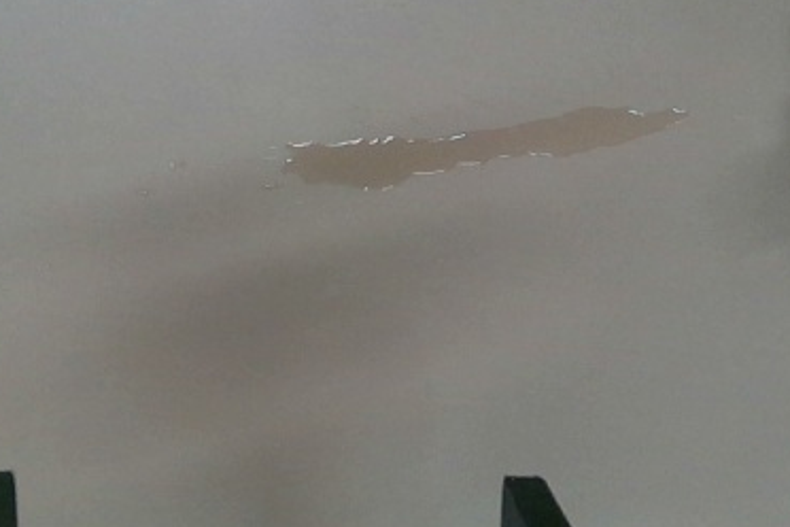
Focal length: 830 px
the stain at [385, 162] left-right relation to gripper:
Right.
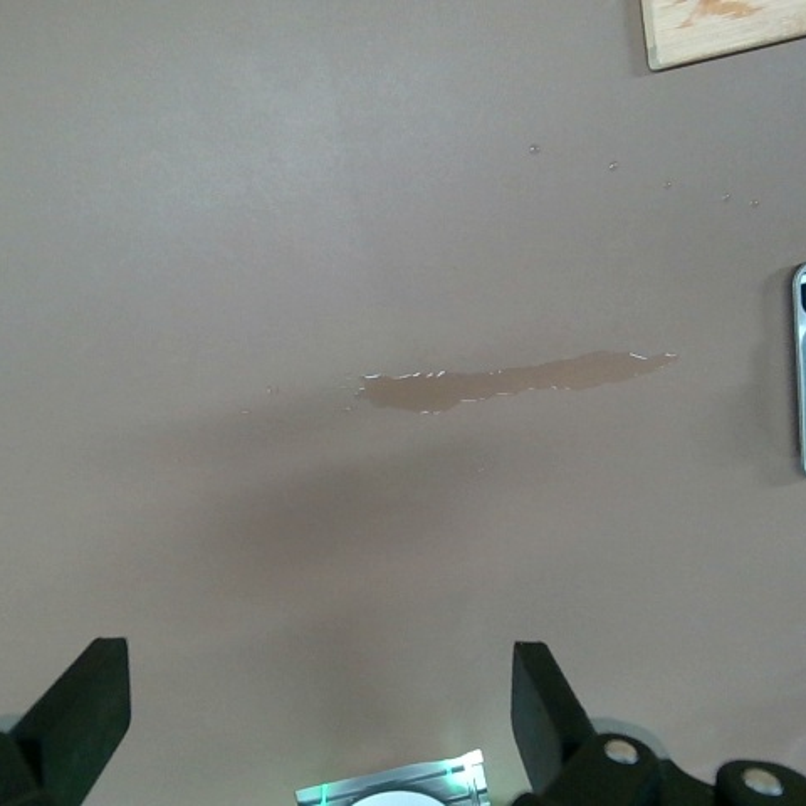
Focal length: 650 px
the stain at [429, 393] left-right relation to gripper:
Right.
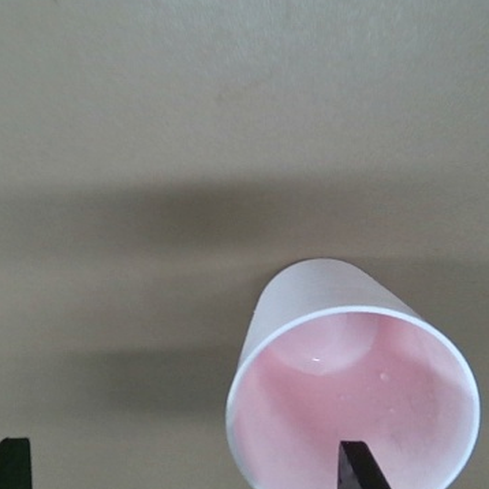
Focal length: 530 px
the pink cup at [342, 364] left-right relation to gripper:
Right.
